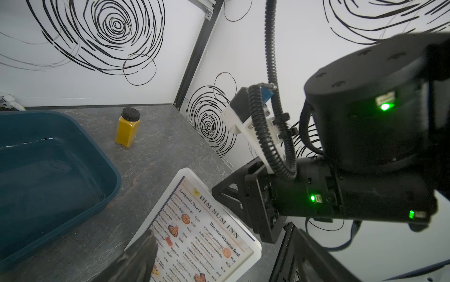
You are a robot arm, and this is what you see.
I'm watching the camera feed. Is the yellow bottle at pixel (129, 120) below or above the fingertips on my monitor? above
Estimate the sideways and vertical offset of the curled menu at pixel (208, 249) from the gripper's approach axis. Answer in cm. left: 2.3 cm / down: 15.5 cm
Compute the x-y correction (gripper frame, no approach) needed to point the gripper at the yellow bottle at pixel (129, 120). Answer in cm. left: 25.4 cm / down: 5.4 cm
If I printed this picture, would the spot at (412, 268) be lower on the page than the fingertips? yes
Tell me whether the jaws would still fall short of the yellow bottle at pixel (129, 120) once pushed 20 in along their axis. no
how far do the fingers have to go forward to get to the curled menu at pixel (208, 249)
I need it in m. 0.082 m
